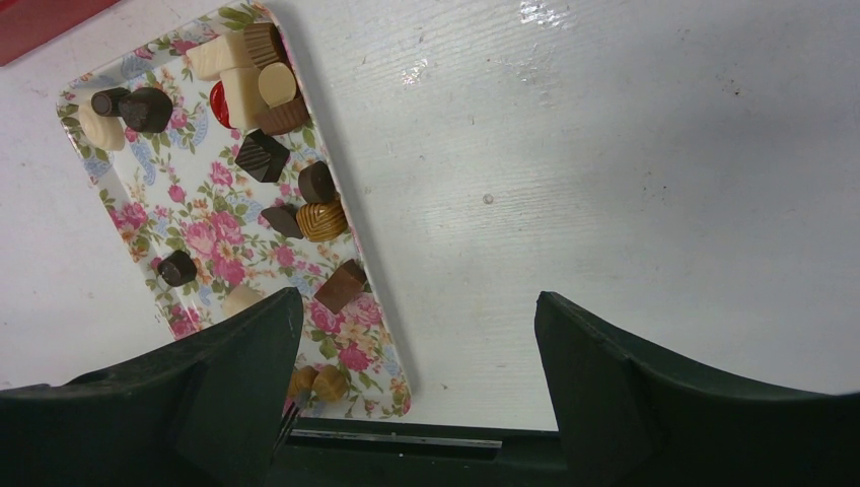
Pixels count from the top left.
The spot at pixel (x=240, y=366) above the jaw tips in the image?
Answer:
no
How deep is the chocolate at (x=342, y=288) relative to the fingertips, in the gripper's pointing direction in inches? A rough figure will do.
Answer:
3 inches
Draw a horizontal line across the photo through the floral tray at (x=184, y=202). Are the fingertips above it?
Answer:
no
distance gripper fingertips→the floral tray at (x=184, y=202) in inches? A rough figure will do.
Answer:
10 inches
